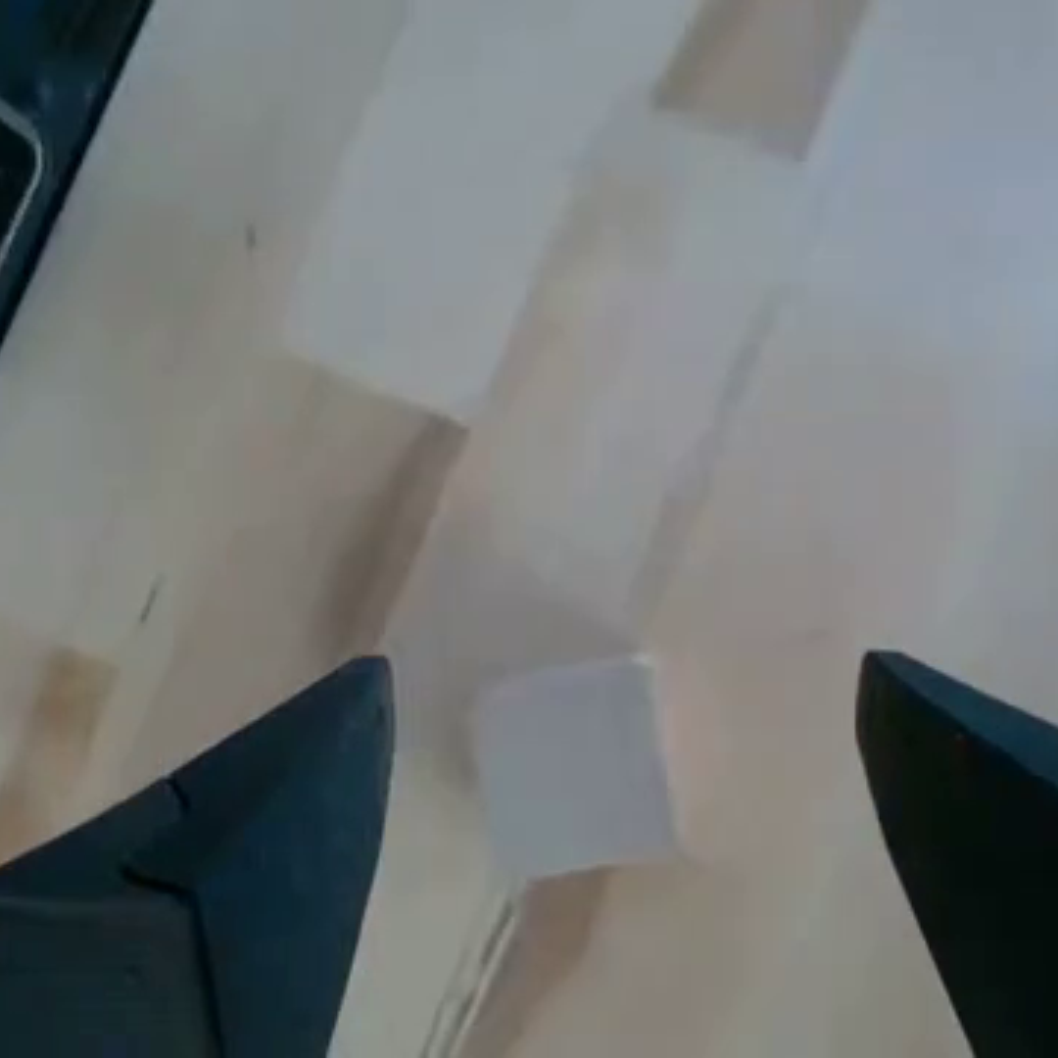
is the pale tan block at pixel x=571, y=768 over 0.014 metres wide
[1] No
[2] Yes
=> 2
